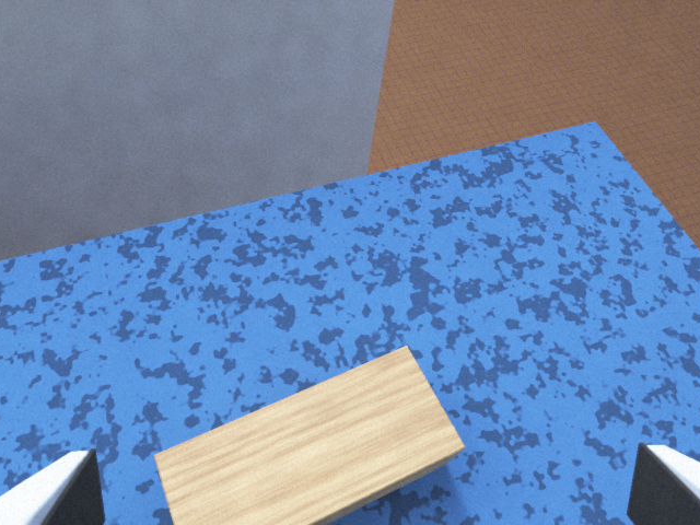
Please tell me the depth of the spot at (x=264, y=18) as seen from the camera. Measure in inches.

approximately 24.4 inches

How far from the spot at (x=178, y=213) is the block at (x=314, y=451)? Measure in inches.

approximately 27.6 inches

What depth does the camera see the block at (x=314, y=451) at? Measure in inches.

approximately 8.7 inches

